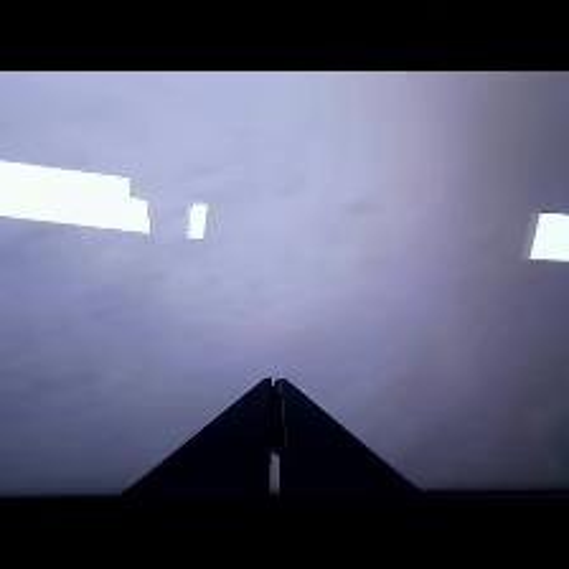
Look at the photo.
Tell me the distance from the viewpoint to the spot at pixel (135, 425). A rough figure will do. 44 cm
Give the depth of the spot at pixel (481, 344) relative to the camera. A rough figure will do. 46 cm
depth from camera for the spot at pixel (29, 191)
A rough figure will do. 38 cm
Tell me the distance from the viewpoint to the spot at pixel (384, 397). A rough figure will do. 46 cm
Estimate depth: the spot at pixel (133, 179). A rough figure will do. 39 cm
